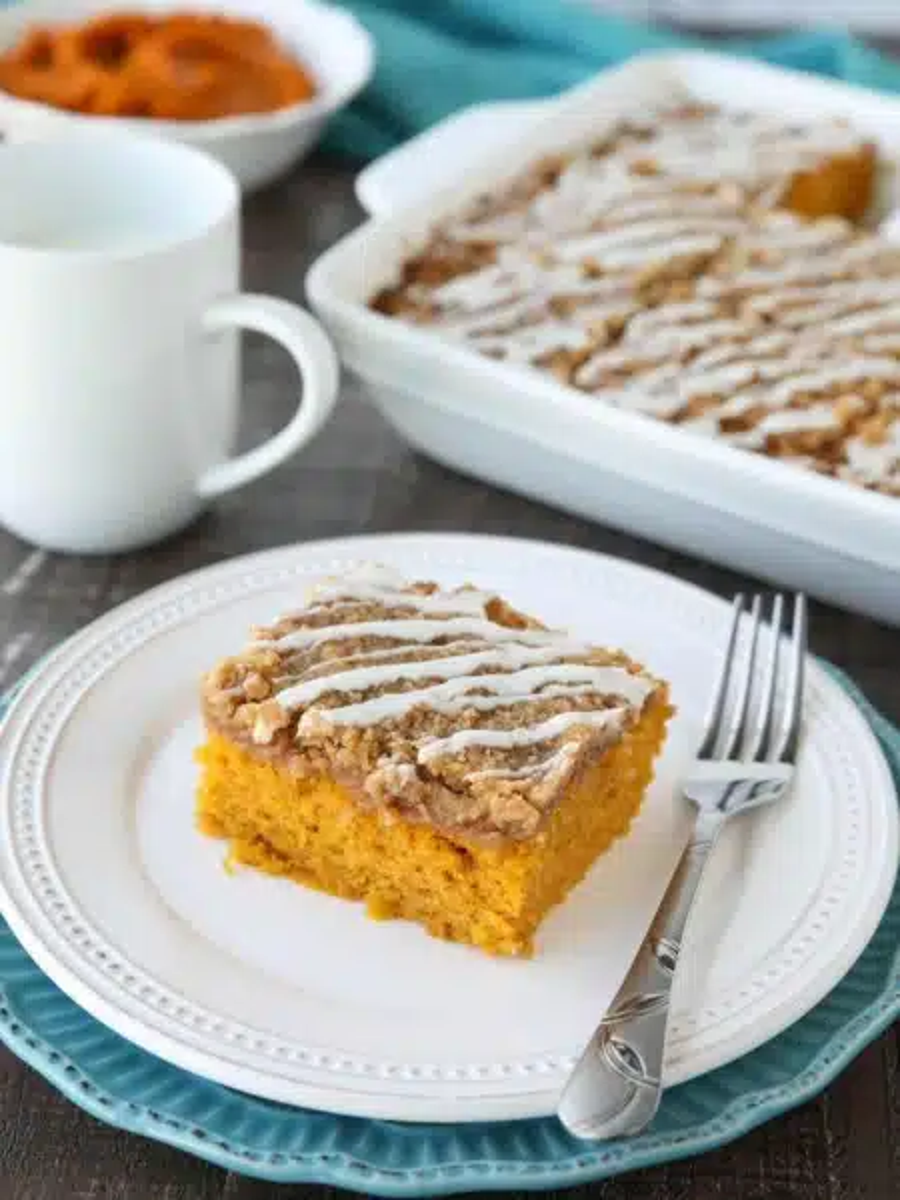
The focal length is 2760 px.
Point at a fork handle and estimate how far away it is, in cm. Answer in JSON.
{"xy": [639, 1015], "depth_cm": 67.3}
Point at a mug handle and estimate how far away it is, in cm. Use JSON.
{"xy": [311, 375], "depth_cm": 89.0}
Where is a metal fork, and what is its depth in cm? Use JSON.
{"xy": [715, 797], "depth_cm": 76.2}
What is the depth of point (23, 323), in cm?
85.1
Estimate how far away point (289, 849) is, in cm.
73.6
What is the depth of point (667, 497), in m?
0.875
